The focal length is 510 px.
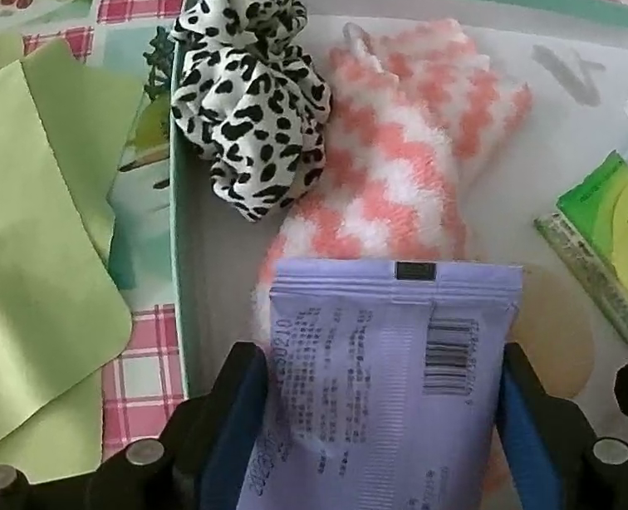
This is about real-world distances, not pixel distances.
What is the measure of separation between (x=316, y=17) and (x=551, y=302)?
0.500ft

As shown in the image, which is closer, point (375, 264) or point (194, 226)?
point (375, 264)

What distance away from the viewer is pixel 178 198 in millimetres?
138

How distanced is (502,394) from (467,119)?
0.346ft

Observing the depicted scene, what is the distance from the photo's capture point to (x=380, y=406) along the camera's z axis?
106 mm

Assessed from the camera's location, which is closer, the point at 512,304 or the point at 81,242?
the point at 512,304

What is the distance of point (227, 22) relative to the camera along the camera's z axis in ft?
0.467

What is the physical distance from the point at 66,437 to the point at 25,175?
0.080 metres

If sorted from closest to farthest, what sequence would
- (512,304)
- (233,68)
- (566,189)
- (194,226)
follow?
1. (512,304)
2. (233,68)
3. (194,226)
4. (566,189)

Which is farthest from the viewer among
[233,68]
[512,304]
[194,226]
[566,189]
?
[566,189]

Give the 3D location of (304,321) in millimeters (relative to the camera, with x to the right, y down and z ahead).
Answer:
(-2, 15, 116)

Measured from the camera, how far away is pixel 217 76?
13.3 cm

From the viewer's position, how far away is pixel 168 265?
0.530ft

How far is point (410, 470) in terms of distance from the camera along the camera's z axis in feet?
0.329

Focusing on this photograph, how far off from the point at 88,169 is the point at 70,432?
3.28 inches

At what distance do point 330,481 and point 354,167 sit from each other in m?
0.093

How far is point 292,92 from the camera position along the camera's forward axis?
0.521ft

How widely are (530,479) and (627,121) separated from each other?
0.211 metres

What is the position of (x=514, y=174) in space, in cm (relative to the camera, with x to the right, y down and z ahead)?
(8.0, -3.2, 19.1)

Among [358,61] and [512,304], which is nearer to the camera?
[512,304]

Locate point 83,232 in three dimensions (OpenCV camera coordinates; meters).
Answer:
(-0.069, -0.006, 0.141)

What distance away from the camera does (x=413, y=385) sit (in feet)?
0.346

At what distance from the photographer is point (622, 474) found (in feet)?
0.214
